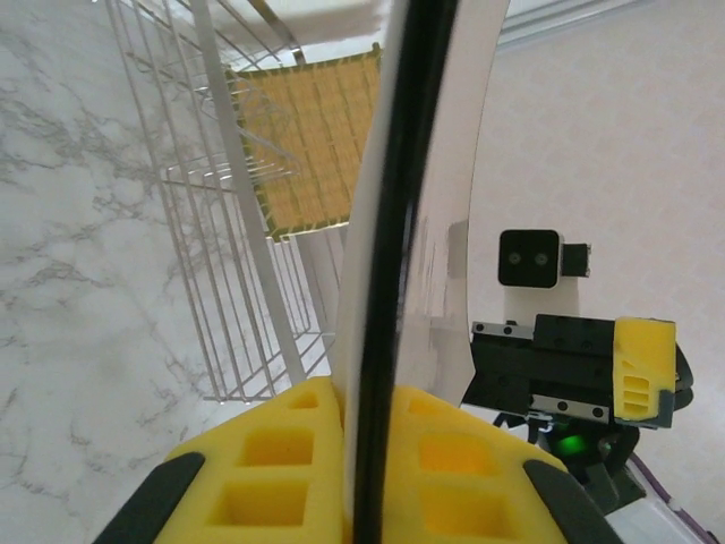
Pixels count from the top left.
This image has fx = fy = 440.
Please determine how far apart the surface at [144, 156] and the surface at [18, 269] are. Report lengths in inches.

6.8

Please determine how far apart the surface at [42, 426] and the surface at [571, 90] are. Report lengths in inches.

31.4

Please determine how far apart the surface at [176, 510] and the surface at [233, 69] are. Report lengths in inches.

24.1

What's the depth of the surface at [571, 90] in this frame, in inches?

28.1

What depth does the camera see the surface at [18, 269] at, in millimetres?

255

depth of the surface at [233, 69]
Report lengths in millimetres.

574

